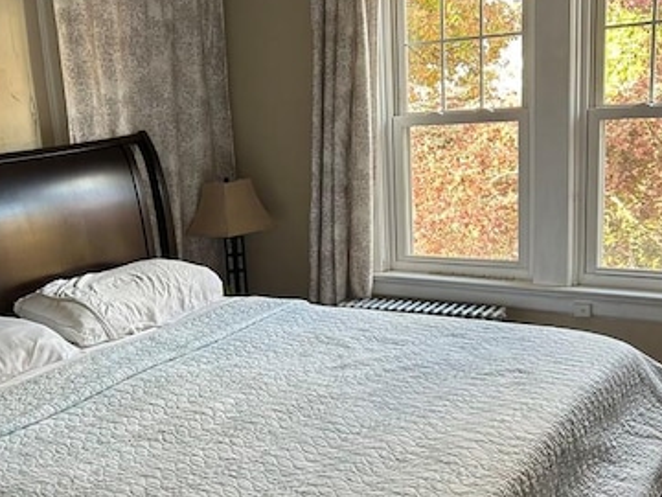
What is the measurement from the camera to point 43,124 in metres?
3.43

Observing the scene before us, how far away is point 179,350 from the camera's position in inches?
108

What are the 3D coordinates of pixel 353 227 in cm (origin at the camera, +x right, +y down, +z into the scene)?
(10, -9, 386)

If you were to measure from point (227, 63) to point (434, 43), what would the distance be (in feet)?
3.33

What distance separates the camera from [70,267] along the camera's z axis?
10.6 feet

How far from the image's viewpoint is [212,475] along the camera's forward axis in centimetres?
185

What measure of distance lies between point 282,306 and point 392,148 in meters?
1.05

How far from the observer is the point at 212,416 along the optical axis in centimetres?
219

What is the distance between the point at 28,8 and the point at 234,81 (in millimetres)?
1127

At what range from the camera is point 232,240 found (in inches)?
166

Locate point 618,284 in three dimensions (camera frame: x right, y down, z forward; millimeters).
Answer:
(1143, 147, 3577)

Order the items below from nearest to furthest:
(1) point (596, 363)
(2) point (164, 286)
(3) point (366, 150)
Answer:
(1) point (596, 363), (2) point (164, 286), (3) point (366, 150)

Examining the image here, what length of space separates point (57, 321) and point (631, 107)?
227cm

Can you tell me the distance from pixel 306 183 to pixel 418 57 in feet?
2.48

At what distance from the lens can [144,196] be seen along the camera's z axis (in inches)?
142

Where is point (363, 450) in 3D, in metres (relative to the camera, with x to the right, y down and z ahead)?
(0.07, 0.45, 1.96)

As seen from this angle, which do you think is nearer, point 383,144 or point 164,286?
point 164,286

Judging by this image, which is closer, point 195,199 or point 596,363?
point 596,363

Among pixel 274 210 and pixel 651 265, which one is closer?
pixel 651 265

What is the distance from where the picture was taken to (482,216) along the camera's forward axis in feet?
12.6

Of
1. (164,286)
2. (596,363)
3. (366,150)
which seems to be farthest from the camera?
(366,150)

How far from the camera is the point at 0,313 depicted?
295cm

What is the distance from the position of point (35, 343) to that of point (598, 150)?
2259mm
